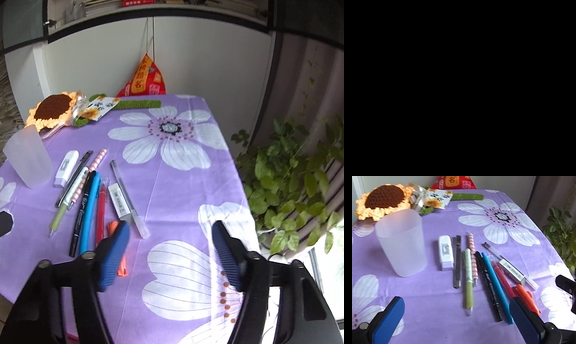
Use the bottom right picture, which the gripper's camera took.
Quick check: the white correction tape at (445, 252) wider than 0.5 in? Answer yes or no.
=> yes
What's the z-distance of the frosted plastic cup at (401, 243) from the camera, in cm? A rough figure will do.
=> 17
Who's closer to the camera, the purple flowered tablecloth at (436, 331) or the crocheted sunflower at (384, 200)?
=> purple flowered tablecloth
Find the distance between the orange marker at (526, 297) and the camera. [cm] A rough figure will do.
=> 20
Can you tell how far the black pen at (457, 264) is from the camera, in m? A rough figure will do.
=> 0.24
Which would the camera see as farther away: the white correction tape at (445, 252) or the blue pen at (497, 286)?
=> white correction tape
